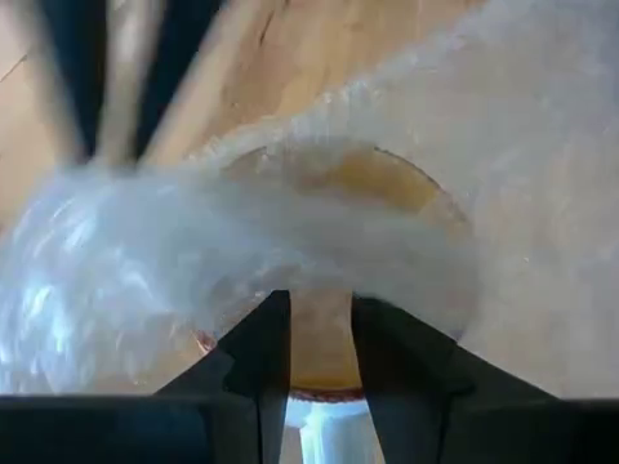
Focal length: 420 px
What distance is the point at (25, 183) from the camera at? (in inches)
Around 10.6in
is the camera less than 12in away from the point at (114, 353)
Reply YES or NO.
YES
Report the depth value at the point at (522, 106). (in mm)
Around 326mm
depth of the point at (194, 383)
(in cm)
Around 5.9cm
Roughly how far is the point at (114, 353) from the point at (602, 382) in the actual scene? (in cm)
Around 24.3cm
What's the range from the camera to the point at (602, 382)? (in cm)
Around 21.3cm
